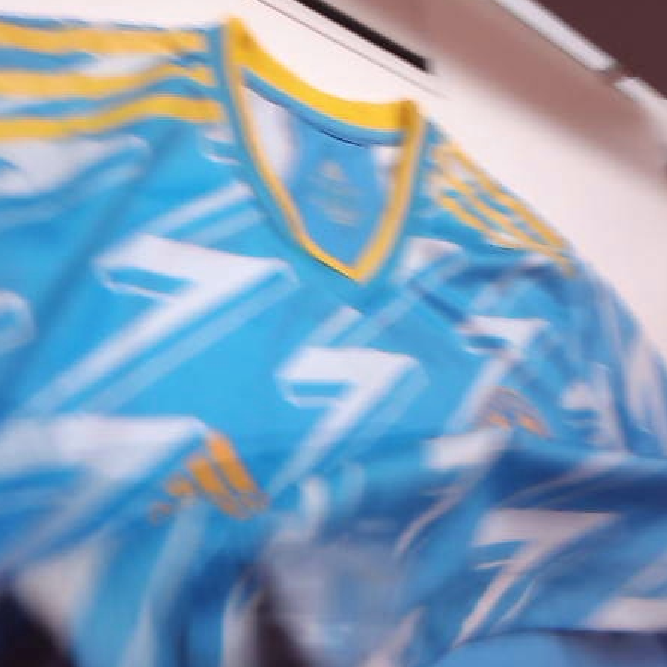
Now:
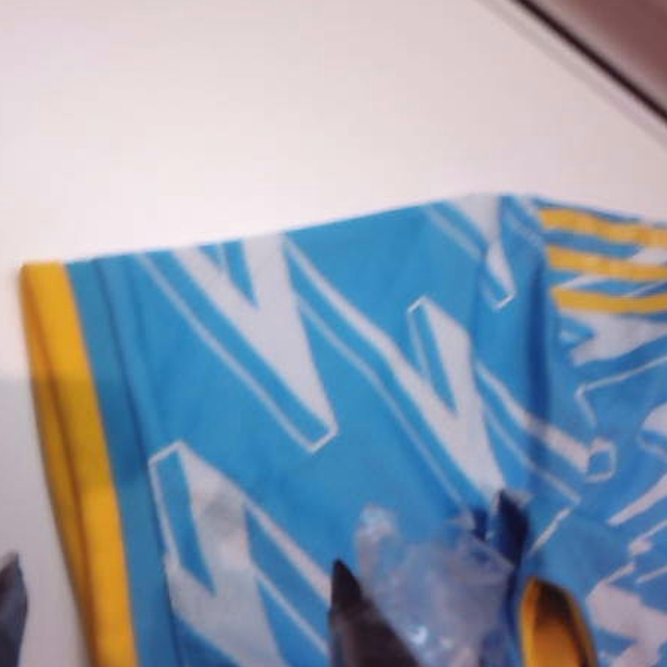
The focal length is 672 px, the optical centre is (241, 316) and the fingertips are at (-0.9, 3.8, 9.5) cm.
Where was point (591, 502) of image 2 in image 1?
[5, 380]
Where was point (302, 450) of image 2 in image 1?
out of view
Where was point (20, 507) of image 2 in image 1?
out of view
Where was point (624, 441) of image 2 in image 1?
[43, 291]
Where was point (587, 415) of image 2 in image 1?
out of view
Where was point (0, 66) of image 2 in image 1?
out of view
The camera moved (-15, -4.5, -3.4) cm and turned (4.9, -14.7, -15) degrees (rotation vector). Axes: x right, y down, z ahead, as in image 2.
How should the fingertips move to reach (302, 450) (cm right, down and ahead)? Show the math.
Match in image 1: out of view, so can't triangulate
Depth ≈ 21.6 cm
Right of the camera = (x - centre x) × depth / focal length = (302 - 241) × 21.6 / 672 = 2.0 cm
Down from the camera = (y - centre y) × depth / focal length = (450 - 316) × 21.6 / 672 = 4.3 cm
Offset = (right, down, depth) - fingertips = (2.0, 4.3, 21.6) - (-0.9, 3.8, 9.5) = (2.9, 0.5, 12.1) cm
Would the fingertips close on that exact spot? no
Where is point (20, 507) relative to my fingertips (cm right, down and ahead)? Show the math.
Match in image 1: out of view, so can't triangulate
Depth ≈ 17.4 cm
Right of the camera = (x - centre x) × depth / focal length = (20 - 241) × 17.4 / 672 = -5.7 cm
Down from the camera = (y - centre y) × depth / focal length = (507 - 316) × 17.4 / 672 = 4.9 cm
Offset = (right, down, depth) - fingertips = (-5.7, 4.9, 17.4) - (-0.9, 3.8, 9.5) = (-4.8, 1.1, 7.9) cm
Would the fingertips close on that exact spot? no
